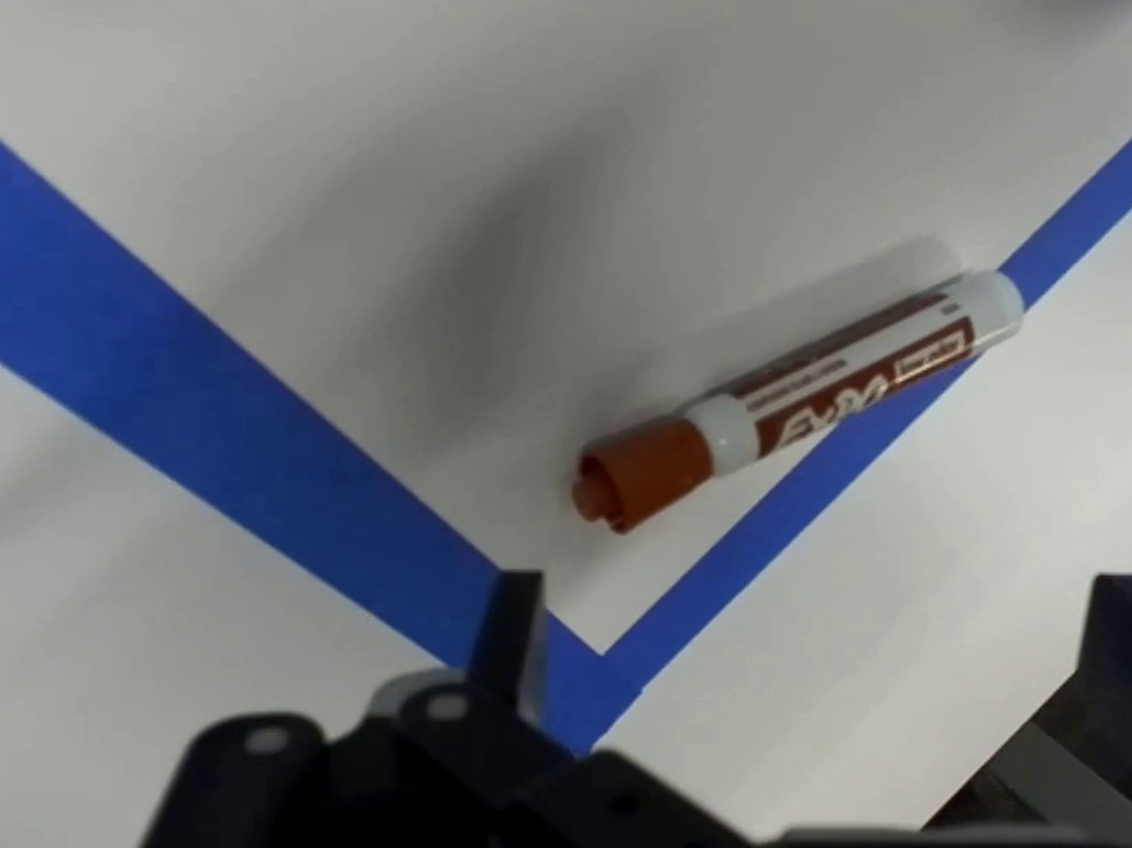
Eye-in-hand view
the tape at x=148, y=367 distance from viewpoint: 15.1 centimeters
measured distance the marker at x=798, y=401 to the tape at x=148, y=367: 12.9 centimeters
the marker at x=798, y=401 grasp width: 1.8 centimeters
